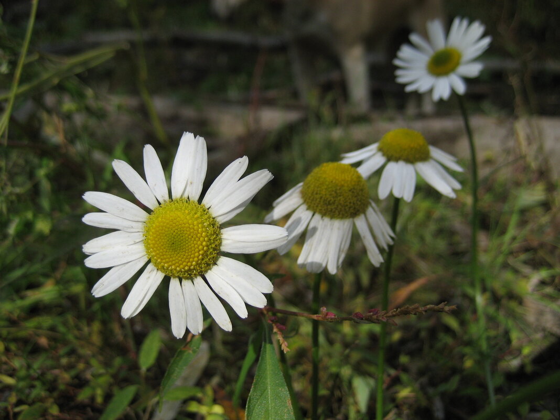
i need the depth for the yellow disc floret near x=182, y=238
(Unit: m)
It's about 0.135 metres away.
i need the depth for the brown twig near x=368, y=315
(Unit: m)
It's about 0.132 metres away.
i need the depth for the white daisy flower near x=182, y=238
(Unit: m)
It's about 0.135 metres away.
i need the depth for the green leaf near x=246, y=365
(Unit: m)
It's about 0.157 metres away.
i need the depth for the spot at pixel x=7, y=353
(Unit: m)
It's about 0.216 metres away.
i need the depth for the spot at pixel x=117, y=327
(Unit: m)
It's about 0.231 metres away.
